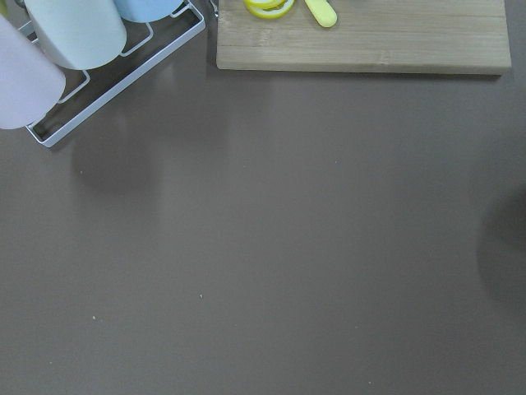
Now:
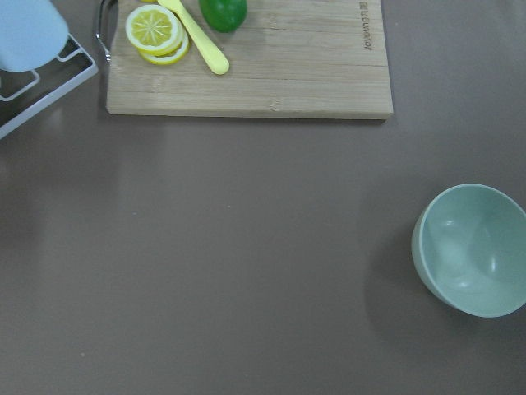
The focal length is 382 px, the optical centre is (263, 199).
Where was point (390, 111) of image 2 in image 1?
[508, 65]
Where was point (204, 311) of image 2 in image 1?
[310, 263]
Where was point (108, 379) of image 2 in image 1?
[221, 321]
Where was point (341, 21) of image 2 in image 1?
out of view
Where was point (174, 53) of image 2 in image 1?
[281, 6]
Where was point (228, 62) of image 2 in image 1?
[335, 15]
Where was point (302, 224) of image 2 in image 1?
[409, 182]
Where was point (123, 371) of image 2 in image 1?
[234, 315]
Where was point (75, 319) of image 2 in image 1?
[189, 264]
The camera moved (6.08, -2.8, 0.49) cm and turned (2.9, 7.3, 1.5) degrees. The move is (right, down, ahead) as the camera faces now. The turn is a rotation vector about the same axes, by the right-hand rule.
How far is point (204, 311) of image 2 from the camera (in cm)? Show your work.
In image 1: (310, 263)
Lens distortion: small
With the camera's turn undone = (310, 263) rotated by (-2.9, -7.3, -1.5) degrees = (263, 282)
Shift in x = 263 - 204 = 59 px
Pixels from centre = 263 - 263 = 0 px
Depth = (focal length · move right - pixels from centre · move ahead) / shift = (382 · 6.08 - 0 · 0.49) / 59 = (2322.56 - 0) / 59 = 2322.56 / 59 = 39.4 cm
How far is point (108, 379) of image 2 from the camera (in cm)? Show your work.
In image 1: (221, 321)
Lens distortion: small
With the camera's turn undone = (221, 321) rotated by (-2.9, -7.3, -1.5) degrees = (173, 347)
Shift in x = 173 - 108 = 65 px
Pixels from centre = 173 - 263 = -90 px
Depth = (focal length · move right - pixels from centre · move ahead) / shift = (382 · 6.08 - (-90) · 0.49) / 65 = (2322.56 - (-44.1)) / 65 = 2366.66 / 65 = 36.4 cm
